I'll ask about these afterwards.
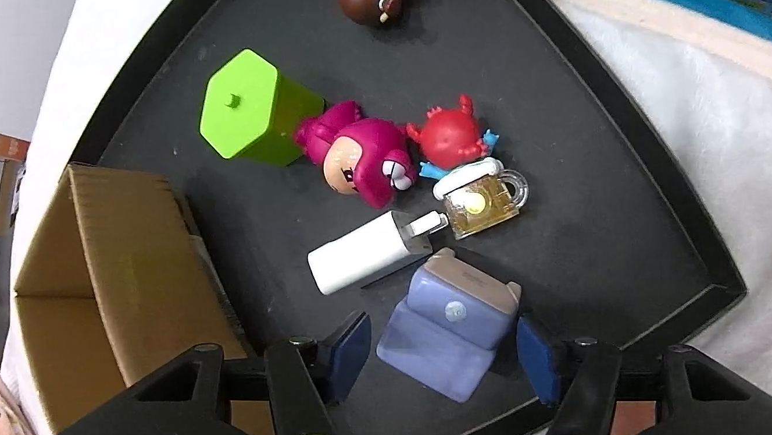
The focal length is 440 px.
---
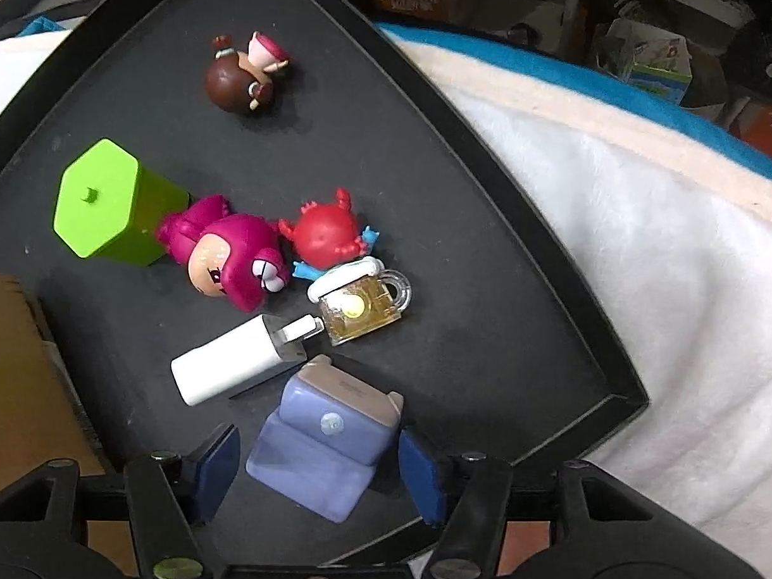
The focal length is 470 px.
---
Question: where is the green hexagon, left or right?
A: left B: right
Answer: A

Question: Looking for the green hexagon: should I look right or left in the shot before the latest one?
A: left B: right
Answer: A

